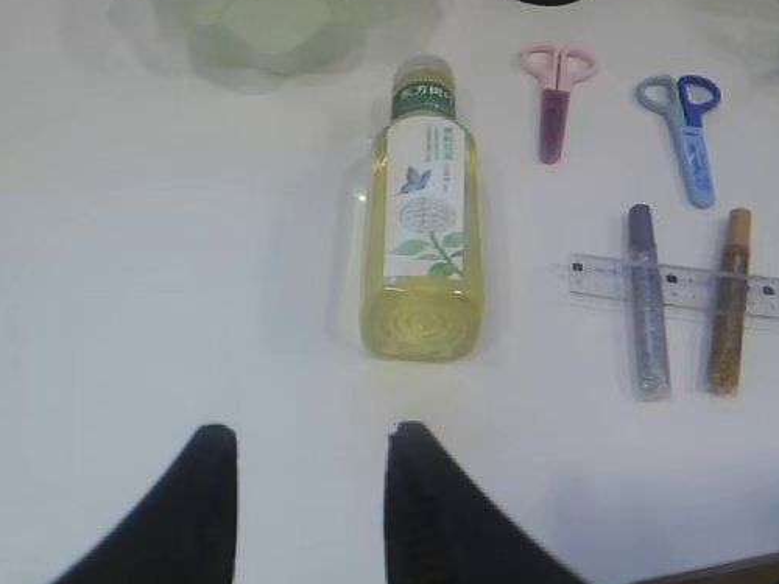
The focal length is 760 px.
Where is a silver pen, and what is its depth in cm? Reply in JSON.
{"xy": [647, 284], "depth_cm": 42.4}
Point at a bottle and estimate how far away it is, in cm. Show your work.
Location: (422, 299)
Edge pixels: (368, 204), (476, 212)
Span in pixels = sqrt((476 - 368)^2 + (212 - 204)^2) = 108 px
Actual span ≈ 5.7 cm
Distance from the camera = focal length * actual span / span in pixels = 760 * 5.7 / 108 = 40.1 cm
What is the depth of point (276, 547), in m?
0.347
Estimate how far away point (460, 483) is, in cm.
9.8
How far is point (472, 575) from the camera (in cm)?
7.7
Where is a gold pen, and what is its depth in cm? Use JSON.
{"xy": [729, 299], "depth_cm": 41.5}
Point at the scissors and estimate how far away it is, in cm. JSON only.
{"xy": [681, 112], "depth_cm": 51.9}
